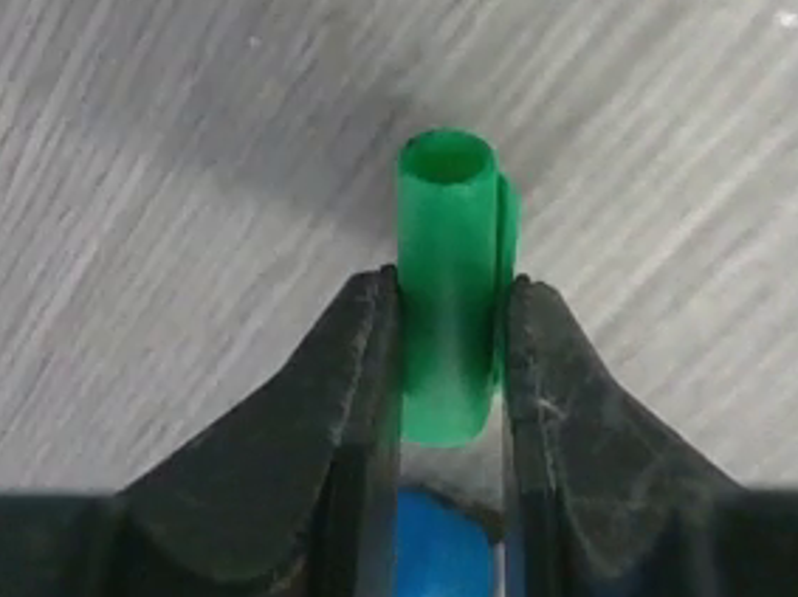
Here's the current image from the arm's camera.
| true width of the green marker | 1.3 cm. |
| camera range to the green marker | 12.7 cm. |
